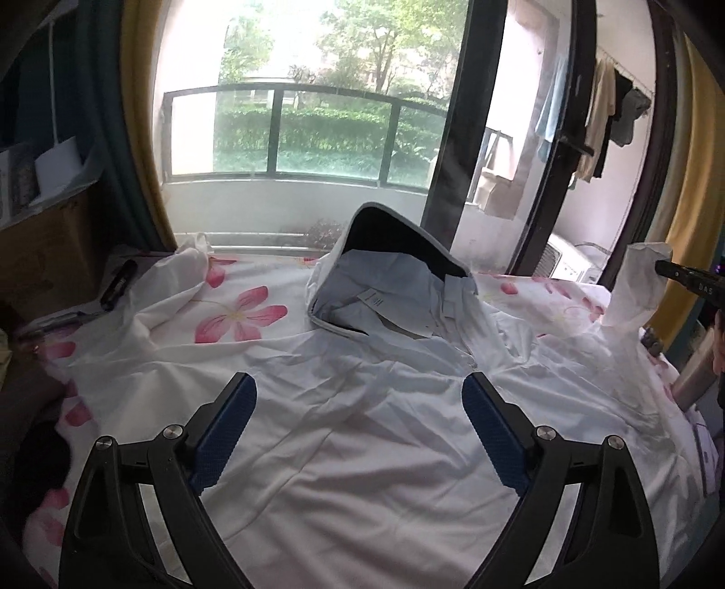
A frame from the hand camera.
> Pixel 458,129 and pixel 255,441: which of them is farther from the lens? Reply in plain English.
That would be pixel 458,129.
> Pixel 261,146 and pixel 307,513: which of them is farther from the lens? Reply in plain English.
That would be pixel 261,146.
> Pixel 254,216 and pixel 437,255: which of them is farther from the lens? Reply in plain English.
That would be pixel 254,216.
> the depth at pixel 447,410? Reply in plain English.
About 219 mm from the camera.
